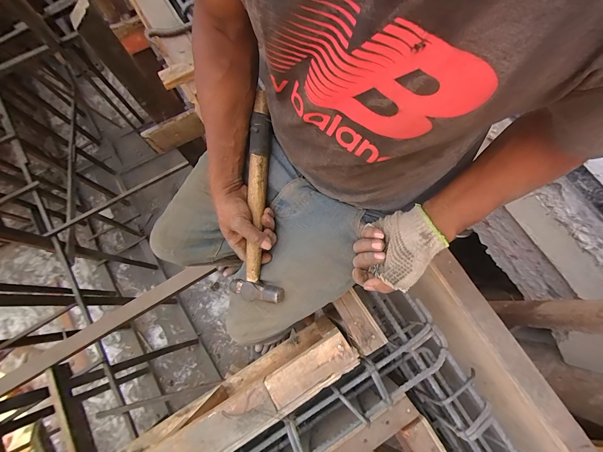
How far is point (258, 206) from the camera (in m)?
0.434
